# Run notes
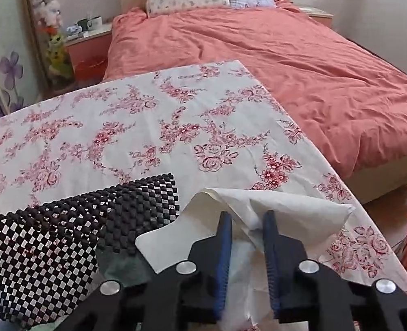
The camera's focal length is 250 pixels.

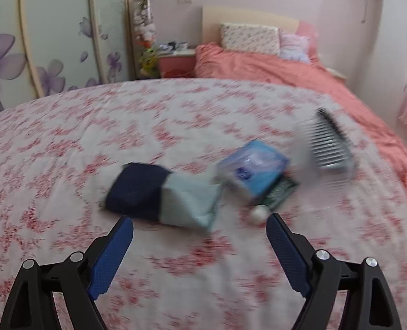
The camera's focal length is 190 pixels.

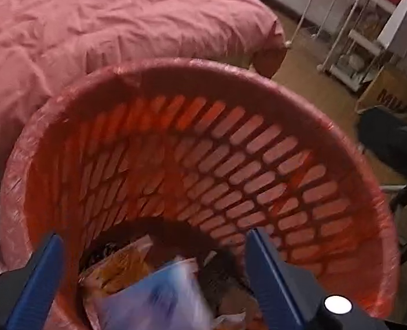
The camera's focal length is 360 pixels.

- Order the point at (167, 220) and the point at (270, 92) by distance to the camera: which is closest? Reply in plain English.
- Weighing the point at (167, 220) against the point at (270, 92) for camera distance, the nearer is the point at (270, 92).
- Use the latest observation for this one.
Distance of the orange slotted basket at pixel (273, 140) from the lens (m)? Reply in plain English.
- The depth of the orange slotted basket at pixel (273, 140) is 0.34 m.
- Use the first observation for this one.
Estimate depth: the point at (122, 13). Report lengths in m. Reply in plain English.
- The camera sees the point at (122, 13) at a depth of 1.77 m.
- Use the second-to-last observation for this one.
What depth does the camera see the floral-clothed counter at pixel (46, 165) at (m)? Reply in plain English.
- From the lens, the floral-clothed counter at pixel (46, 165) is about 0.21 m away.
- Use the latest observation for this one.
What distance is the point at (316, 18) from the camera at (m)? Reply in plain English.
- The distance between the lens and the point at (316, 18) is 2.15 m.
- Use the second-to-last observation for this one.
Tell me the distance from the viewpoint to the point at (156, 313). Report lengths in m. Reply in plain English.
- The distance from the camera to the point at (156, 313) is 0.11 m.
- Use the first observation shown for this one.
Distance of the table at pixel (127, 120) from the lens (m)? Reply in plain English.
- The table at pixel (127, 120) has a depth from the camera of 0.26 m.
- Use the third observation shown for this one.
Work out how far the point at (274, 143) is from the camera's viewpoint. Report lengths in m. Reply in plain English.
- From the look of it, the point at (274, 143) is 0.34 m from the camera.
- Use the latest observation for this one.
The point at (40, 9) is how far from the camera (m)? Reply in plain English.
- Along the camera's viewing axis, the point at (40, 9) is 0.72 m out.
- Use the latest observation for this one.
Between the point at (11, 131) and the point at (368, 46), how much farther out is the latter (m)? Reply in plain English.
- Measured from the camera, the point at (368, 46) sits behind the point at (11, 131) by 1.14 m.
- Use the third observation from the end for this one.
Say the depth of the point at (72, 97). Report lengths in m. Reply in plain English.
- The picture puts the point at (72, 97) at a depth of 0.32 m.
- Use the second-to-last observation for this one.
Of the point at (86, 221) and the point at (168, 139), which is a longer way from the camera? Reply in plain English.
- From the camera's viewpoint, the farther of the point at (86, 221) and the point at (168, 139) is the point at (168, 139).
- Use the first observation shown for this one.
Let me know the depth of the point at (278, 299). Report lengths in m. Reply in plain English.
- In camera coordinates, the point at (278, 299) has a depth of 0.06 m.
